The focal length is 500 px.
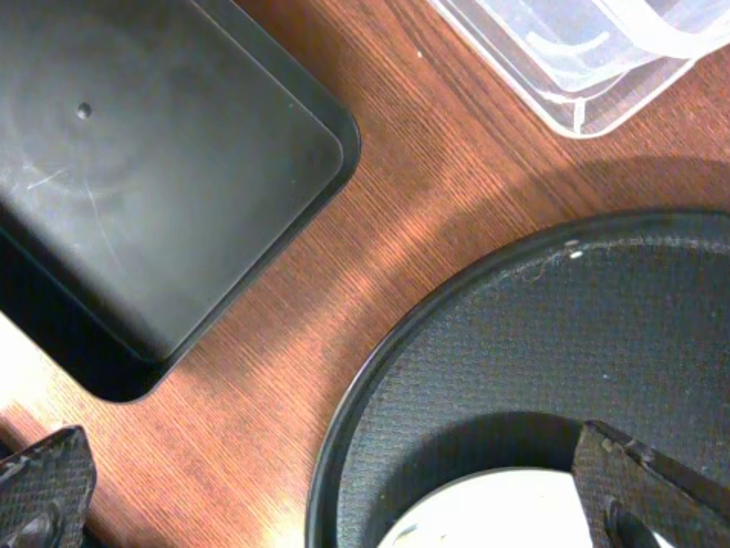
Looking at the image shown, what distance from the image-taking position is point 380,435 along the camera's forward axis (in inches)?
11.07

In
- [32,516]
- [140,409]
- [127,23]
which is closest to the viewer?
[32,516]

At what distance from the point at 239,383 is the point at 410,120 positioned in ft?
0.570

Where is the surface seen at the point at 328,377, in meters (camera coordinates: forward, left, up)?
(0.280, 0.021, -0.058)

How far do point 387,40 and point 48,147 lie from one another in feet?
0.639

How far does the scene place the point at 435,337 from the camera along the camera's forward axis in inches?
10.80

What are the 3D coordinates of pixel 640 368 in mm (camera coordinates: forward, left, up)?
(275, -148, -51)

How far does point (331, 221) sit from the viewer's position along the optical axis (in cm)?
27.0

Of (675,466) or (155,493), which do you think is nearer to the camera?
(675,466)

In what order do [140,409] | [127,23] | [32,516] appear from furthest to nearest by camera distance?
1. [140,409]
2. [127,23]
3. [32,516]

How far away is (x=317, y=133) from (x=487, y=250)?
110 millimetres

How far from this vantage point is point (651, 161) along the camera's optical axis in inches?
10.44

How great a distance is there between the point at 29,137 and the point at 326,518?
0.272m

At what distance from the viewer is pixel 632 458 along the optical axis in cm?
8.0

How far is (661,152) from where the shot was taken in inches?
10.42

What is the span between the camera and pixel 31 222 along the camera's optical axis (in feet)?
0.884

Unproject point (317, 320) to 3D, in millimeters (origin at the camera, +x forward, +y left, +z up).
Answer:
(277, 27, -26)

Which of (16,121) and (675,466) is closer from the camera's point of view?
(675,466)

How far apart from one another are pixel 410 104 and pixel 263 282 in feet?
0.407

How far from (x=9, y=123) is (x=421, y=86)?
0.227 m

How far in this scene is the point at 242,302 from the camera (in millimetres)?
276

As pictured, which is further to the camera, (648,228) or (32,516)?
(648,228)

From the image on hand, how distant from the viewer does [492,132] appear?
0.264 metres
